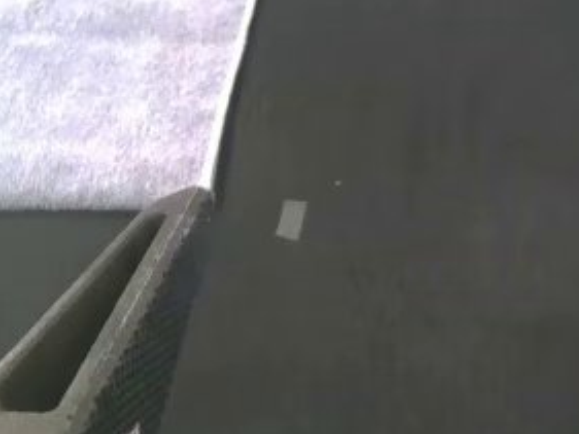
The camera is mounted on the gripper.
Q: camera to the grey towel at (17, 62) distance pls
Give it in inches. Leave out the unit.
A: 21
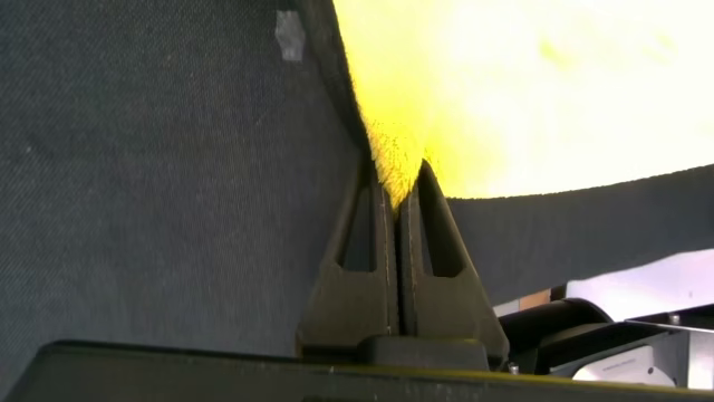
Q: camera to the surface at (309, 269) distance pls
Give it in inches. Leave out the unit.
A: 9
